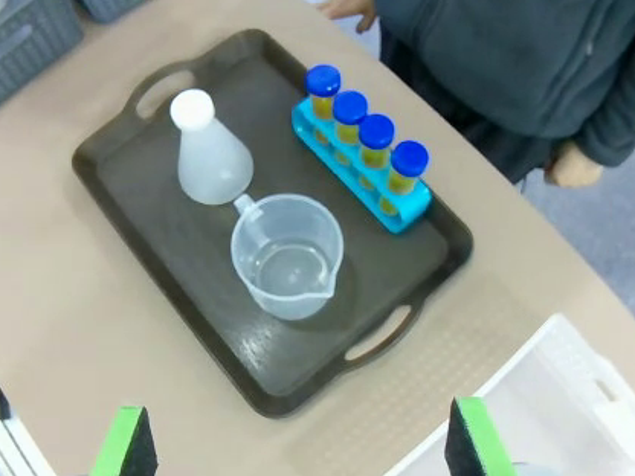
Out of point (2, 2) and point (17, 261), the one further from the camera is point (2, 2).
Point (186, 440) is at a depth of 52.3 centimeters.
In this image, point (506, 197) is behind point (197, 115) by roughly 12.8 centimeters.
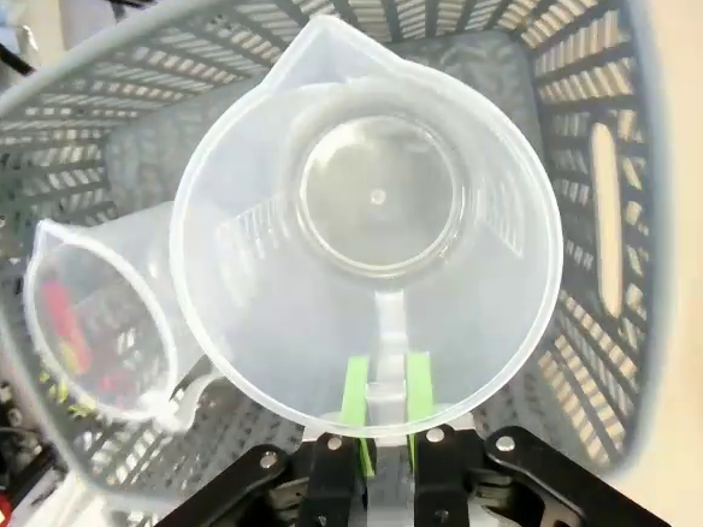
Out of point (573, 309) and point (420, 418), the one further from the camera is point (573, 309).
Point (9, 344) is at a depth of 18.3 centimeters.
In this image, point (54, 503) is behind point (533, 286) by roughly 106.2 centimeters.
